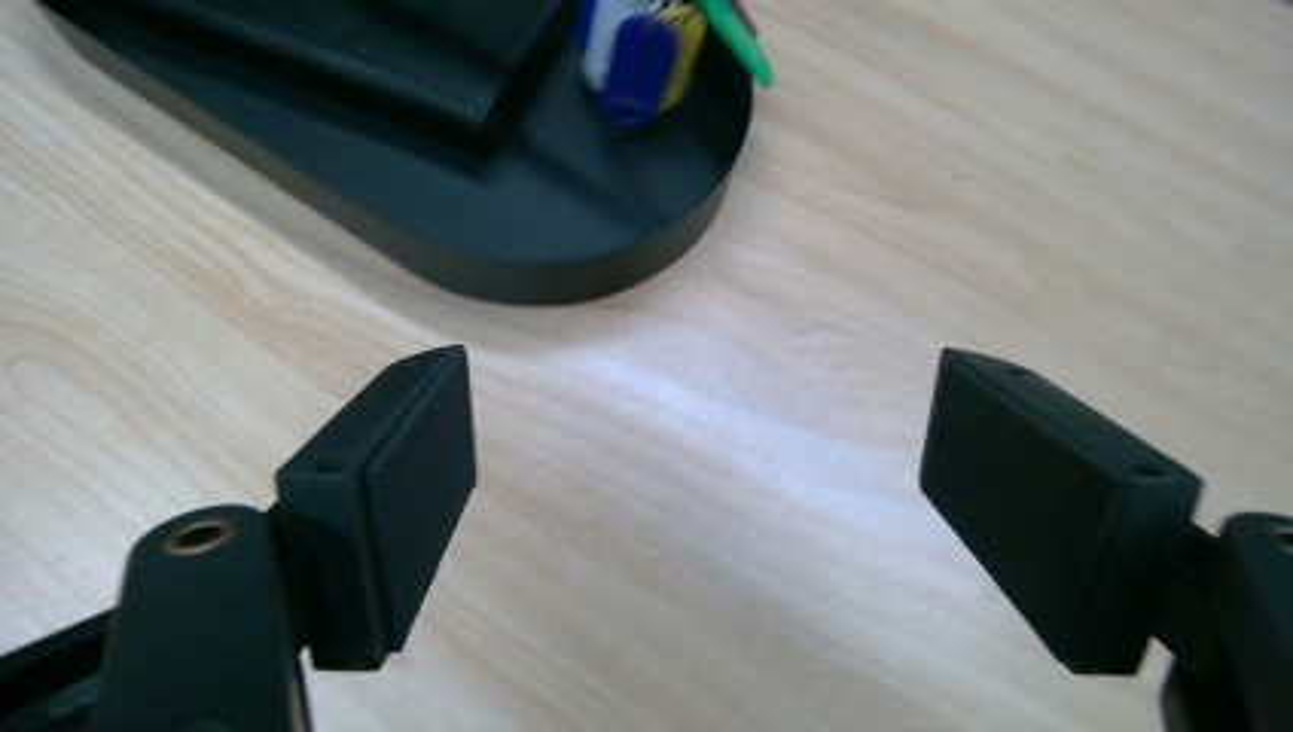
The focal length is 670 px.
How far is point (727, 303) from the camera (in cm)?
23.5
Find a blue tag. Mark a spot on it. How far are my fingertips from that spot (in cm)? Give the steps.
Where the fingertips would meet: pixel (697, 404), depth ≈ 11.2 cm
Blue tag: pixel (644, 56), depth ≈ 22.7 cm
Ahead = object depth - fingertip depth = 22.7 - 11.2 = 11.5 cm
Right of the fingertips ≈ -0.9 cm
Down from the fingertips ≈ -11.3 cm
Distance = √(ahead² + right² + down²) = √(11.5² + (-0.9)² + (-11.3)²) = 16.1 cm
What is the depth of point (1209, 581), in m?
0.065
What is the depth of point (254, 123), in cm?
23.9
